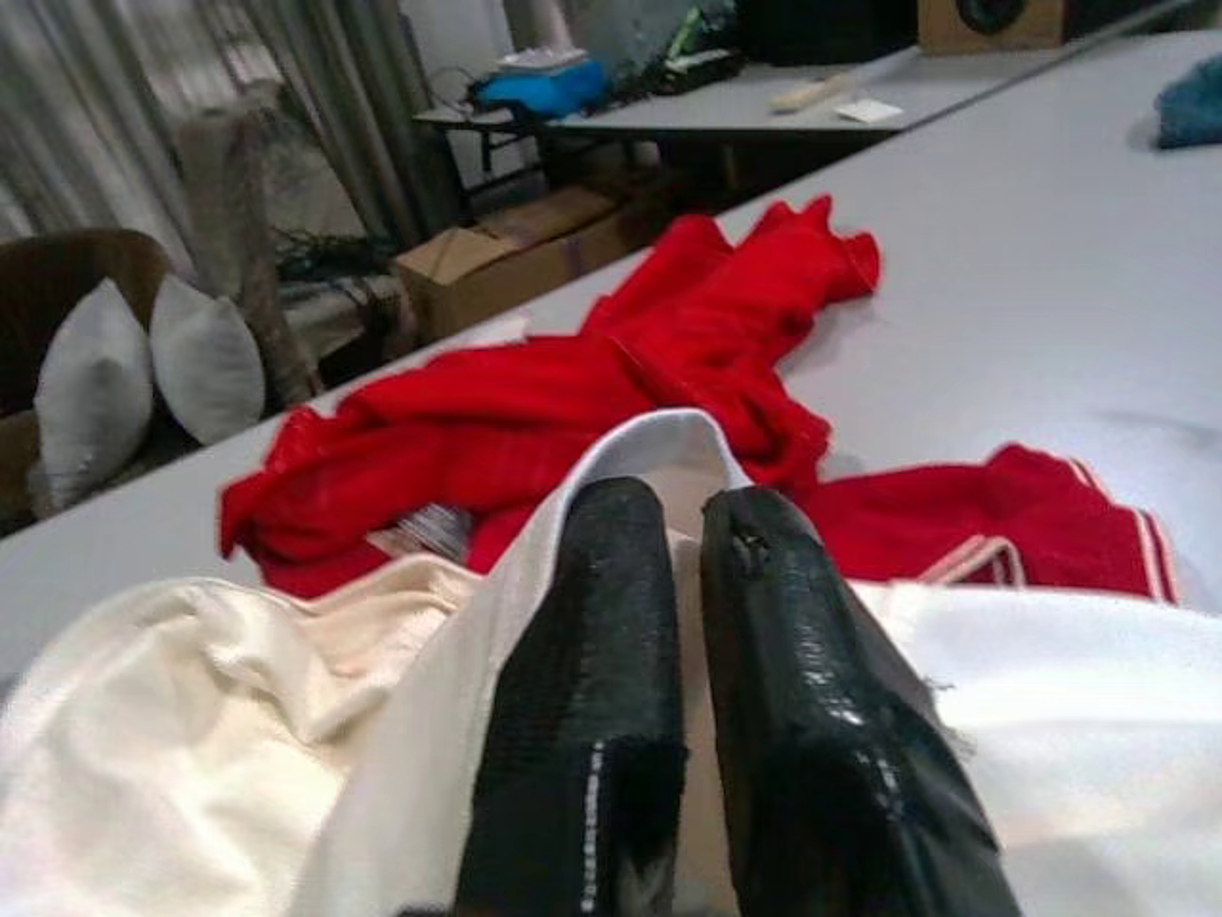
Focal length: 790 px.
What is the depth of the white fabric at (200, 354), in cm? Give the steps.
Physical size ~ 15.5 cm
Opposite edges: (157, 376), (248, 331)
Size in the image = sqrt((248 - 157)**2 + (376 - 331)**2) = 102 px
Depth = focal length * physical size / size in the image = 790 * 15.5 / 102 = 120.0 cm
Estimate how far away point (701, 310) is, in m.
0.469
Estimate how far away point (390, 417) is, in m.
0.281
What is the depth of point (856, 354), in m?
0.470
